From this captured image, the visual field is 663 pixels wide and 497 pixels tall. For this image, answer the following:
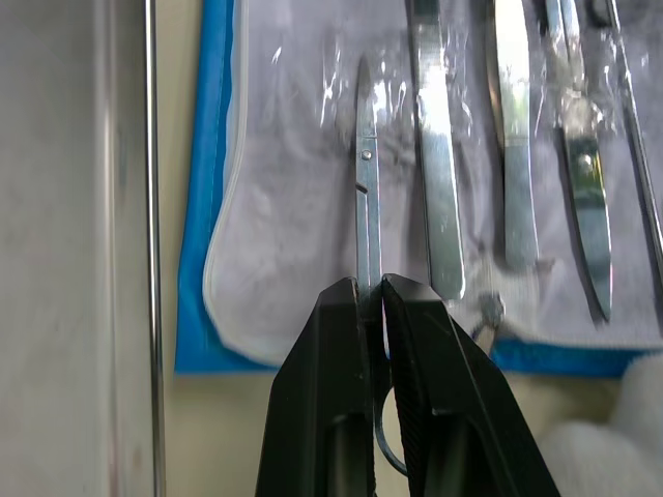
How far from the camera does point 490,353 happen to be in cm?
11.9

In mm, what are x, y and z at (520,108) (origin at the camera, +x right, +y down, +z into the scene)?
(57, -43, 123)

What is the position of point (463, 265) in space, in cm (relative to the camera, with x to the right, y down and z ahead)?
(3.8, 0.5, 11.9)

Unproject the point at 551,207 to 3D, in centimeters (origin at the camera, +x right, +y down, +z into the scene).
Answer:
(6.6, -1.2, 12.4)

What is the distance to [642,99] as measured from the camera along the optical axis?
126 millimetres

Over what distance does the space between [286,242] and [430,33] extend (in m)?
0.079

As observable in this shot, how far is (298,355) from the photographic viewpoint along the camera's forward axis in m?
0.069

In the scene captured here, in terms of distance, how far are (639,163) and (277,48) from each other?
0.390 ft

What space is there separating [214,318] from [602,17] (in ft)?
0.496

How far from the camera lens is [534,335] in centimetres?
11.9

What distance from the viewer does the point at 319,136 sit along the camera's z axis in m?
0.124

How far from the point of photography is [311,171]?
0.406ft

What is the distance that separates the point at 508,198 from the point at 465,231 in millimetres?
16

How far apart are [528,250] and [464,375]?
0.071 metres

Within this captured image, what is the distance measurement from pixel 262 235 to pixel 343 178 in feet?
0.096

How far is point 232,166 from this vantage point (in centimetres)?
12.7

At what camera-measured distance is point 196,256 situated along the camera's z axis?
0.125 metres

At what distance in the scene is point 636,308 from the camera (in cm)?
12.1
